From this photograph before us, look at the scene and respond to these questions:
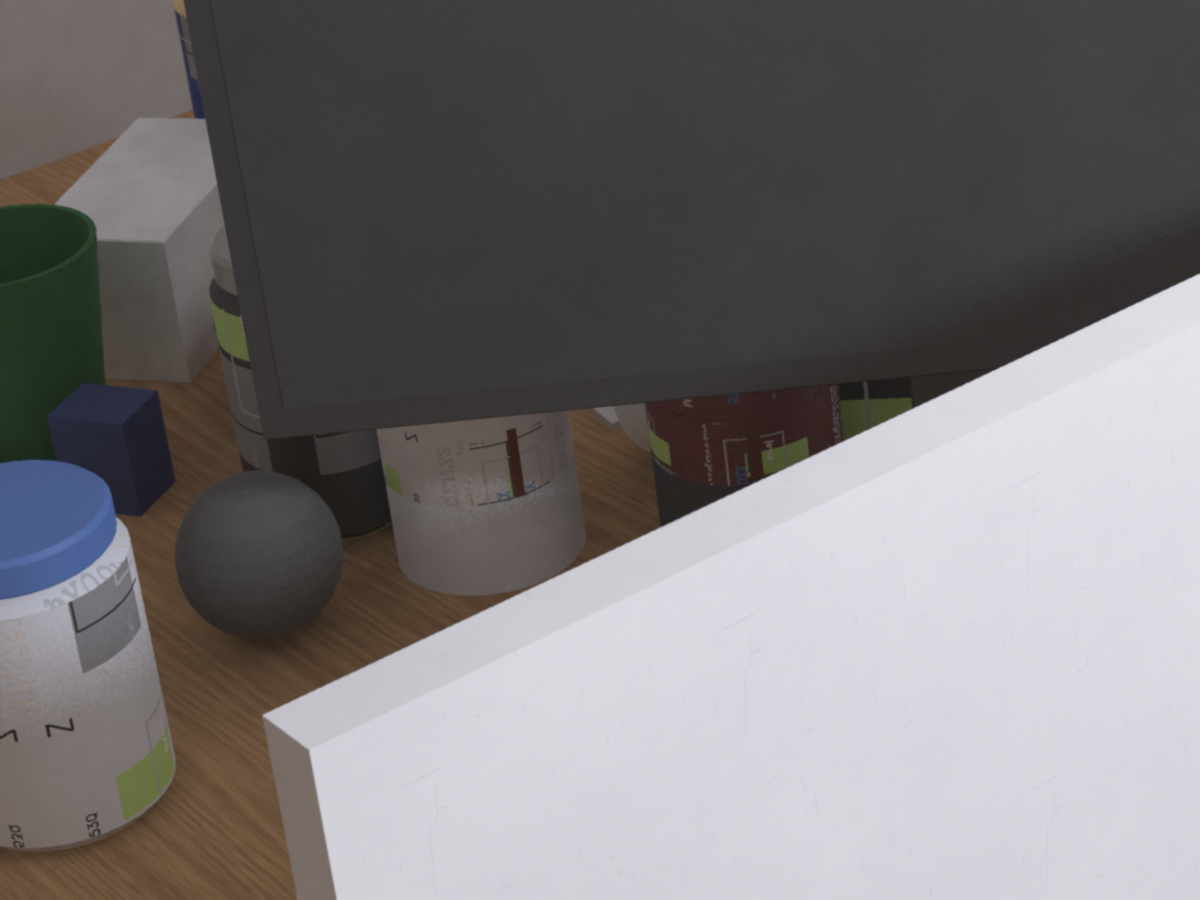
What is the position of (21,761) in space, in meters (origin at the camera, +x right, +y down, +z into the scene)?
(-0.203, 0.109, 1.240)

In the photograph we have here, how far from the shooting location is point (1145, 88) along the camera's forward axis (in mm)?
1168

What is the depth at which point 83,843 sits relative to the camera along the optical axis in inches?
49.76

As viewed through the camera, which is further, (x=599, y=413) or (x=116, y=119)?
(x=116, y=119)

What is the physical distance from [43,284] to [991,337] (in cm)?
44.8

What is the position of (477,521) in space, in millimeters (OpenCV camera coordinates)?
(-48, 28, 1372)

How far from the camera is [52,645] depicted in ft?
4.01

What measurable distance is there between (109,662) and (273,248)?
0.16 m

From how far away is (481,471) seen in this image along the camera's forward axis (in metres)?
1.36

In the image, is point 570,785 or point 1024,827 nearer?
point 570,785

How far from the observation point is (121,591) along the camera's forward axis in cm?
123.9

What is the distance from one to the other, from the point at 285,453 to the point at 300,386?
194 mm

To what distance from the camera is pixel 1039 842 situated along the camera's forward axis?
3.068 feet

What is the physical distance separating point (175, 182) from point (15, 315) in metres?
0.15

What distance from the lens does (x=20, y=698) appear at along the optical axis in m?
1.23

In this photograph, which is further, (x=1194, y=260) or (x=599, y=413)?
(x=599, y=413)

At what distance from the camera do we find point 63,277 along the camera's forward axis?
1475 millimetres
